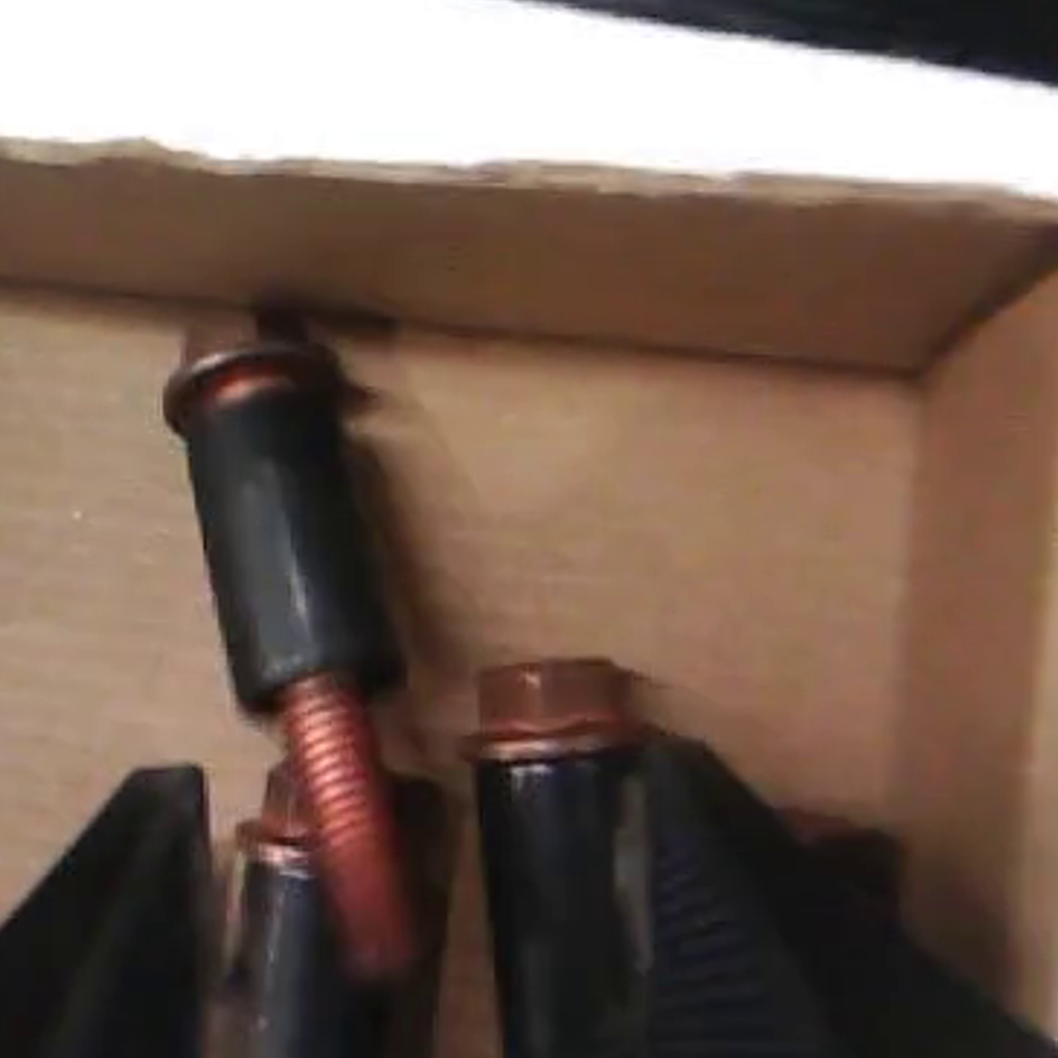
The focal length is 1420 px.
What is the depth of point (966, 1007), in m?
0.081
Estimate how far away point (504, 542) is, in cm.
16.7
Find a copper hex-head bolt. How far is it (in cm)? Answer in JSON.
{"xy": [257, 408], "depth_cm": 14.7}
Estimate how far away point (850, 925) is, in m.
0.090
